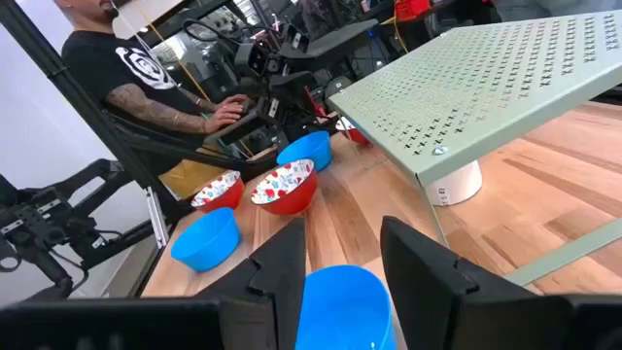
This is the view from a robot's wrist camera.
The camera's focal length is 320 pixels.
**Sideways, where's the white cylindrical post compared to the fingertips?**
right 140 millimetres

**How far ahead along the tool axis is the white cylindrical post from the TCP?**
223 millimetres

